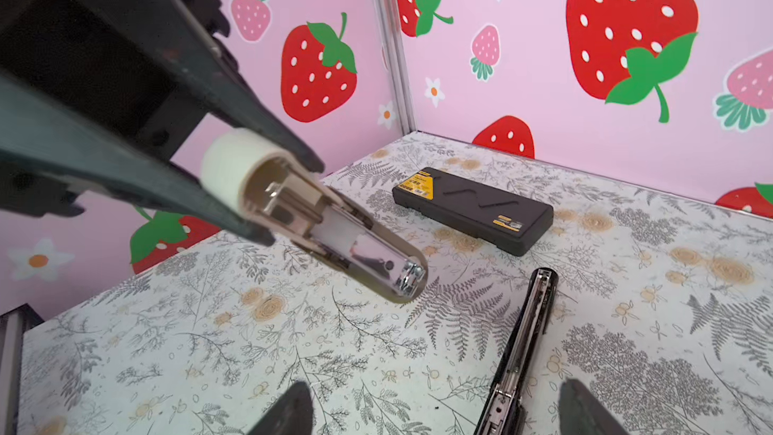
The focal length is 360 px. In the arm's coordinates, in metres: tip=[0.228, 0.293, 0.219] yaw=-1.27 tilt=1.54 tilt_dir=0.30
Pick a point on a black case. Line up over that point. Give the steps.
Black case: at (492, 214)
Spot straight below the gripper: below the image
Error right in the image ~ 0.060 m
Error up in the image ~ 0.359 m
Image right, in the arm's axes = (cos(yaw), sin(yaw)) = (cos(-1.27), sin(-1.27)) = (0.296, -0.955)
Image up, in the arm's axes = (-sin(yaw), cos(yaw)) = (0.955, 0.296)
Move = error right * image right + error up * image up = 0.060 * (0.296, -0.955) + 0.359 * (0.955, 0.296) = (0.361, 0.049) m
Goal = tip + move = (0.228, 0.293) + (0.361, 0.049) = (0.589, 0.342) m
Length of the move = sqrt(0.361**2 + 0.049**2) = 0.364 m
Lined up to begin with (within 0.02 m)? 0.364 >= 0.02, so no
